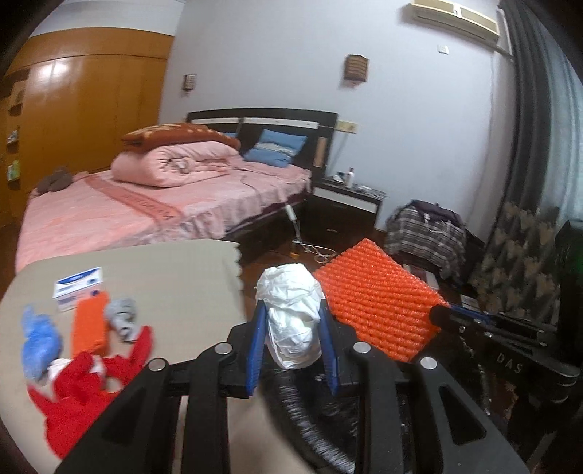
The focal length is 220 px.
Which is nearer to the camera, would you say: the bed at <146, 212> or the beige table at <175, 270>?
the beige table

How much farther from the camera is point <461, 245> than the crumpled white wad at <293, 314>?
roughly 114.1 cm

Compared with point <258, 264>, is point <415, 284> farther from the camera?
no

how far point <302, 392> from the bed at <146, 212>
roughly 84.6 cm

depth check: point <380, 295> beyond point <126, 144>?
no

